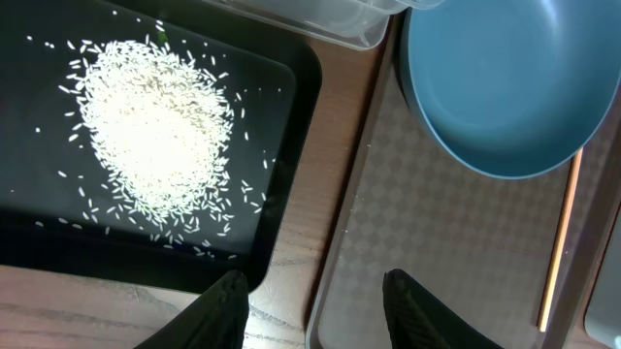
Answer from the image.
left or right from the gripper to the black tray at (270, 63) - left
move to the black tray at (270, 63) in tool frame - left by 3.3 cm, then up by 4.3 cm, then forward by 18.5 cm
